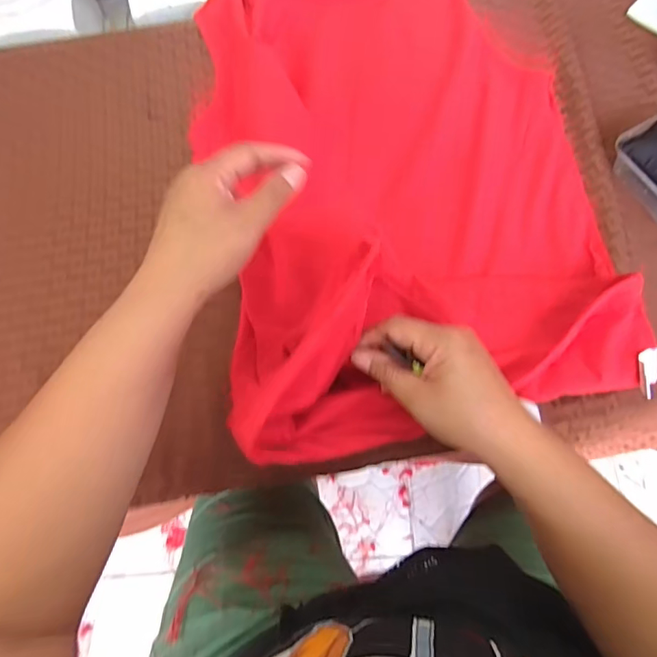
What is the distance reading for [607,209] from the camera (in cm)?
42.0

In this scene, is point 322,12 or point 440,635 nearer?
point 440,635

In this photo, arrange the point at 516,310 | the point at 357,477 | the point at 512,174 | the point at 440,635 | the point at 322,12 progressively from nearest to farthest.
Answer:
the point at 440,635
the point at 516,310
the point at 512,174
the point at 322,12
the point at 357,477

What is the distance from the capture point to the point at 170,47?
20.26 inches

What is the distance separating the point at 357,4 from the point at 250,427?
1.597 ft

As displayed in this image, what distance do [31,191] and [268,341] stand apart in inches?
11.67

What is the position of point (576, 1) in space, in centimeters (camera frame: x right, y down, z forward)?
(29.8, -39.2, 50.3)

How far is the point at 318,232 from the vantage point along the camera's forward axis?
0.407m

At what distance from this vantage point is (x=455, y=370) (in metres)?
0.289

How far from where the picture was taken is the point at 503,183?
43.4 cm

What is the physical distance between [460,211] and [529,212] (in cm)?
6.7

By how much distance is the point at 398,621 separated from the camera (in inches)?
12.39

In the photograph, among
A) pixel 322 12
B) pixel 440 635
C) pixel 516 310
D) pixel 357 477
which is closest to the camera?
pixel 440 635

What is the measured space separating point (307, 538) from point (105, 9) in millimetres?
796

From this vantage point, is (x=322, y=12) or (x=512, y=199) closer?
(x=512, y=199)

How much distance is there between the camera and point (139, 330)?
0.258 metres

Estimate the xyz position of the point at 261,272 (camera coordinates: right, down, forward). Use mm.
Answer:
(-56, -50, 403)

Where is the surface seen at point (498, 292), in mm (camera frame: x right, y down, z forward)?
(151, -32, 399)

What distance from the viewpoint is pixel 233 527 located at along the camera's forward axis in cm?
49.4

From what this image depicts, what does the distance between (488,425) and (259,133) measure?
32.4 cm

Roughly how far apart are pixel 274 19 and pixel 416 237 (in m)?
0.291

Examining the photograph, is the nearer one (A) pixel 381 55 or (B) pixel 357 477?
(A) pixel 381 55

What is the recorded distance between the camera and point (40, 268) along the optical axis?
0.444 metres
